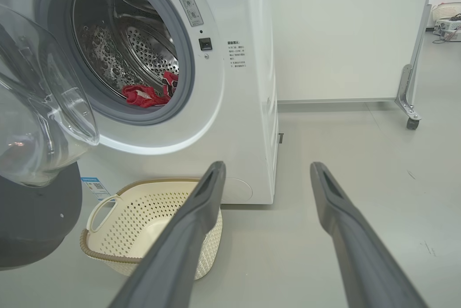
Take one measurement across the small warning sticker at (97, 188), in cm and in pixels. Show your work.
Actual size ≈ 8.4 cm
Opposite edges: (88, 177), (105, 198)
Size in pixels = √((105 − 88)² + (198 − 177)²) = 27 px
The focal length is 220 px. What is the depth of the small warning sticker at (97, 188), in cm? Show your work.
Distance from the camera = focal length × actual size ÷ size in pixels = 220 × 8.4 ÷ 27 = 68.4 cm
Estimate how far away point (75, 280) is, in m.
0.527
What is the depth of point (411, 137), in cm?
87.0
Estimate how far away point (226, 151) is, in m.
0.521
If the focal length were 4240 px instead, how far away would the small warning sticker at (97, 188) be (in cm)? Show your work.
Distance from the camera = focal length × actual size ÷ size in pixels = 4240 × 8.4 ÷ 27 = 1319.1 cm
